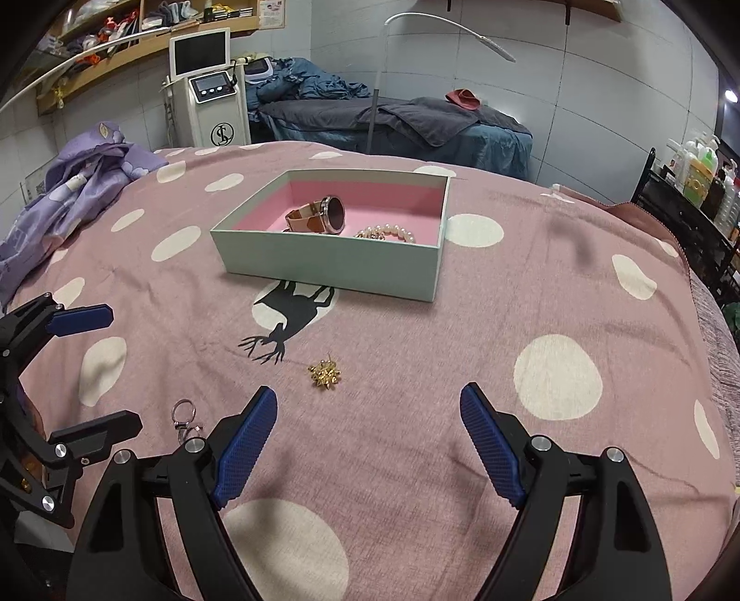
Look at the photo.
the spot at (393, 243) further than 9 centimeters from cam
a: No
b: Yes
b
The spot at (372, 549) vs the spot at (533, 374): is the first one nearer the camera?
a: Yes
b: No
a
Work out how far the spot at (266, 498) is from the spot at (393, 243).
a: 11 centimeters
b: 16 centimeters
b
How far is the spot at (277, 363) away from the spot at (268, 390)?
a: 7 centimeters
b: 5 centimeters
a
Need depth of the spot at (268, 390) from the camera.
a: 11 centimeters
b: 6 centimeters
a
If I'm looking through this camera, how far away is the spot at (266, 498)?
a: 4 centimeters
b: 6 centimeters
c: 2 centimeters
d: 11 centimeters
d
